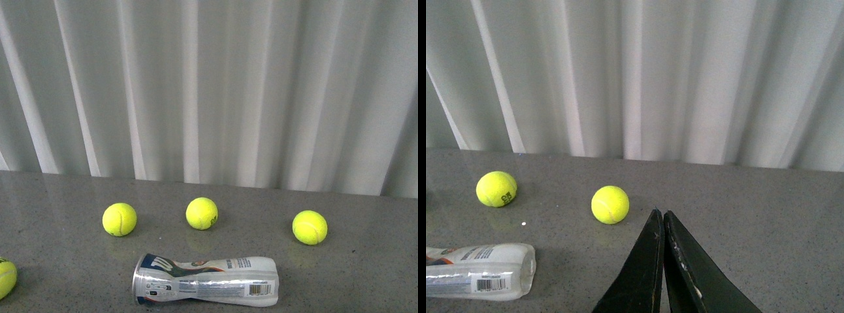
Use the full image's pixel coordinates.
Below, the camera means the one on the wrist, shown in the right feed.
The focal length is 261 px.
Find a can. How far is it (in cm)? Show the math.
Location: (481, 270)
Edges: (481, 246), (481, 299)
Apparent span = 299 − 246 = 53 px
Physical span ≈ 6.7 cm
Distance = focal length × physical span ÷ apparent span = 261 × 6.7 ÷ 53 = 33.0 cm
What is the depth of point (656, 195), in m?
0.55
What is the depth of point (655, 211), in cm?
9.9
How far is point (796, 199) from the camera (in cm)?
55.1
